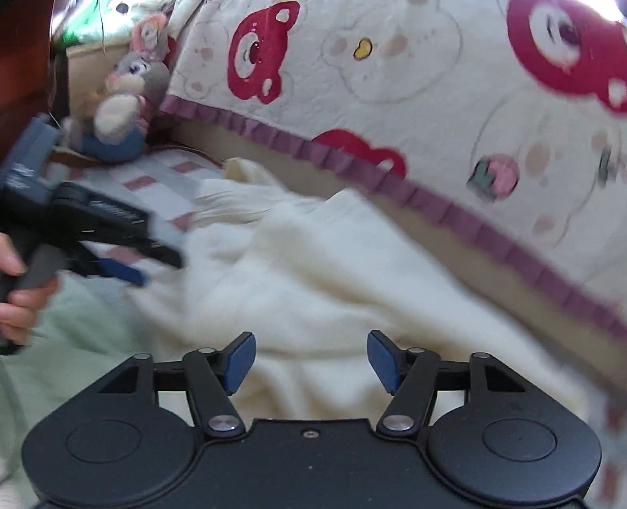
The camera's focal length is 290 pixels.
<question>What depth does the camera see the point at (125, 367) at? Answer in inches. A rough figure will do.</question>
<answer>3in.</answer>
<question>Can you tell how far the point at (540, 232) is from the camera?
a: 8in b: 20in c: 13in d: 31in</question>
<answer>c</answer>
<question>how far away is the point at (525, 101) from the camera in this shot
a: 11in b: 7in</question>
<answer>a</answer>
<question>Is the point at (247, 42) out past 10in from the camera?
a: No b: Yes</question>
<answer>b</answer>
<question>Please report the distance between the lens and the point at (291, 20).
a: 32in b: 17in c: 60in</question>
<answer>b</answer>
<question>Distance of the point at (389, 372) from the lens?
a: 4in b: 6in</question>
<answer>a</answer>
